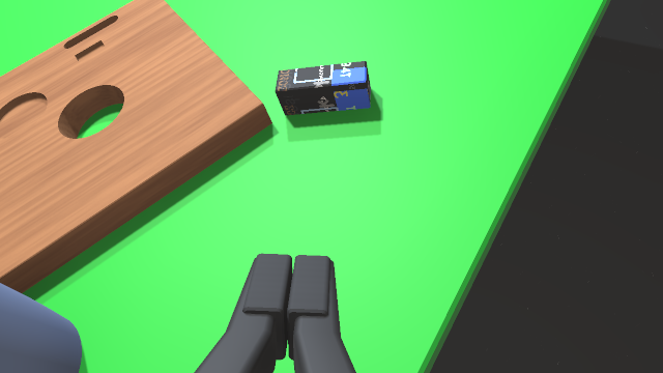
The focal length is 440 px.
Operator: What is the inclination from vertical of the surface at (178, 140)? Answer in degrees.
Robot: Around 90°.
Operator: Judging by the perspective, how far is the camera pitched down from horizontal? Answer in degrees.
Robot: Around 56°.
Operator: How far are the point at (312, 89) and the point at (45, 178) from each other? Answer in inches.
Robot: Around 7 in.
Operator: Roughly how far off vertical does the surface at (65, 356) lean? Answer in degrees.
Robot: Around 5°.
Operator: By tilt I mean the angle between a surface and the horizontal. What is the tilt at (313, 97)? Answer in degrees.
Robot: Around 90°.
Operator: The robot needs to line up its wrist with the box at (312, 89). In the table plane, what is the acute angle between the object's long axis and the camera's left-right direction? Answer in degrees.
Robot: Around 3°.
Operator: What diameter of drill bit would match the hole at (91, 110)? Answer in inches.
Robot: Around 2 in.
